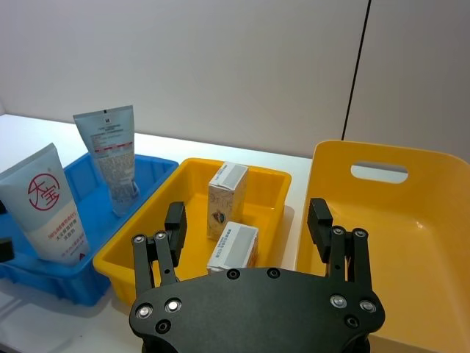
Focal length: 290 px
The big yellow handled basket @ (x=415, y=218) sits 0.411 m from the camera.
The red logo @ (x=42, y=190) is roughly 0.028 m across.
In camera coordinates, the red logo @ (x=42, y=190) has a depth of 0.285 m.
